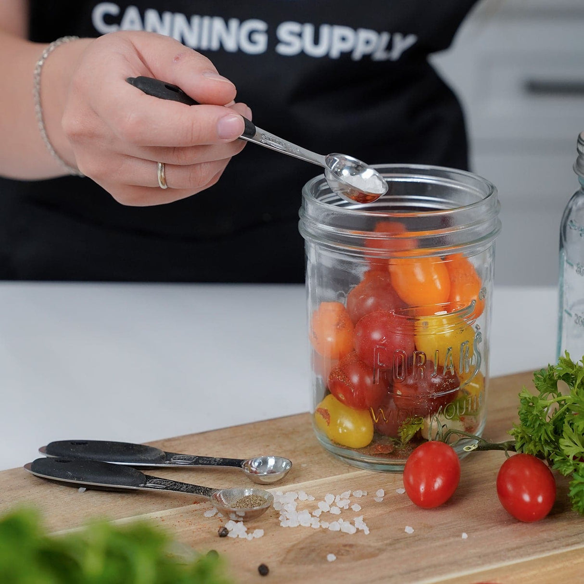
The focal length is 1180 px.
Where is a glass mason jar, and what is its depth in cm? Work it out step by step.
Pixel: (400, 311)
Opposite edges: (381, 468), (416, 164)
Size in pixels = √((416 - 381)² + (468 - 164)²) = 306 px
Actual size ≈ 13.0 cm
Depth = focal length · actual size / size in pixels = 1180 · 13.0 / 306 = 50.1 cm
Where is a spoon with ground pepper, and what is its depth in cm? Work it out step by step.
Pixel: (140, 480)
Opposite edges: (24, 464), (268, 505)
Size in pixels = √((268 - 24)² + (505 - 464)²) = 247 px
Actual size ≈ 10.2 cm
Depth = focal length · actual size / size in pixels = 1180 · 10.2 / 247 = 48.7 cm
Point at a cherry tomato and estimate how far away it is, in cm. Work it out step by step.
Pixel: (526, 488)
Opposite edges: (514, 454), (537, 520)
Size in pixels = √((537 - 514)² + (520 - 454)²) = 70 px
Actual size ≈ 2.8 cm
Depth = focal length · actual size / size in pixels = 1180 · 2.8 / 70 = 47.2 cm
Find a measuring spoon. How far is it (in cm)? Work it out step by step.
Pixel: (333, 164)
Opposite edges: (128, 78), (385, 192)
Size in pixels = √((385 - 128)² + (192 - 78)²) = 281 px
Actual size ≈ 12.3 cm
Depth = focal length · actual size / size in pixels = 1180 · 12.3 / 281 = 51.7 cm
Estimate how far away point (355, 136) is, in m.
0.688
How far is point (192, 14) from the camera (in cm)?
64.5
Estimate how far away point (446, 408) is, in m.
0.506
